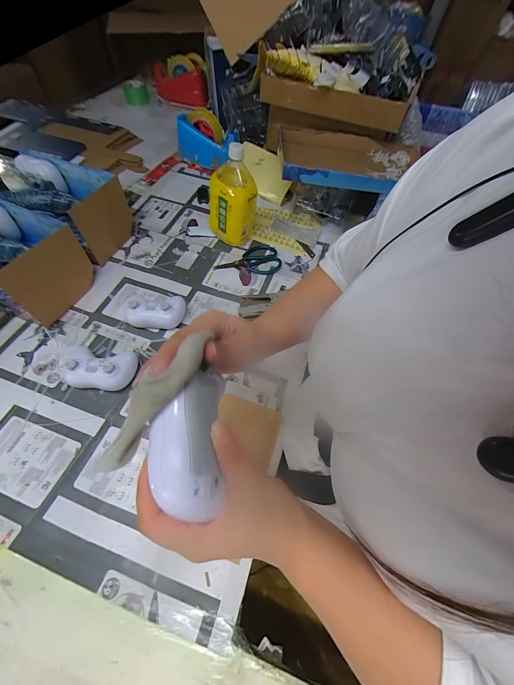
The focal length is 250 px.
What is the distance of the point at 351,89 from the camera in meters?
0.61

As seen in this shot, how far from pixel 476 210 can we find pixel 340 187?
54.6 centimetres

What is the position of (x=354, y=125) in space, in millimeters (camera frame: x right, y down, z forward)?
(257, -571, 657)

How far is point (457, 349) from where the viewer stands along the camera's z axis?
0.454 ft

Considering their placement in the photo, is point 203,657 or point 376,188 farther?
point 376,188

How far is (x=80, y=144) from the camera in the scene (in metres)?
0.83

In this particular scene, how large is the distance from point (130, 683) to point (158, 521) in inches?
11.93

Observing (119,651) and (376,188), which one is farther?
(376,188)

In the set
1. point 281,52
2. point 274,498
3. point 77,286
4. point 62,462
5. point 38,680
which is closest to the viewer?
point 274,498

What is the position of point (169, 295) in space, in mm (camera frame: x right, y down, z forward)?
(-191, -102, 546)

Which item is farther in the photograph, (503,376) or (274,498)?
(274,498)

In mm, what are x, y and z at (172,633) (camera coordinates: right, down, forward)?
(-97, 335, 288)

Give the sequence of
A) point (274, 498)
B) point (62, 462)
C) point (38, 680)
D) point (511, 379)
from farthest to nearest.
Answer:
point (62, 462)
point (38, 680)
point (274, 498)
point (511, 379)

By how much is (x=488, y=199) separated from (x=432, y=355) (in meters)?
0.10

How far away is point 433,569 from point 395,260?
184mm

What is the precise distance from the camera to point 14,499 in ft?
1.14

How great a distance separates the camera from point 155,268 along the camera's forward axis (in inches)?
22.88

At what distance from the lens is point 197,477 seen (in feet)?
0.46

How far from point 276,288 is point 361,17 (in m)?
0.64

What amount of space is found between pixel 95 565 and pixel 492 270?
1.624 ft

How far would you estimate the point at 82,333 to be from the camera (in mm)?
492

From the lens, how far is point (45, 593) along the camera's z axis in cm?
29.8

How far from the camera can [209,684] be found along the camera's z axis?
27.1 cm
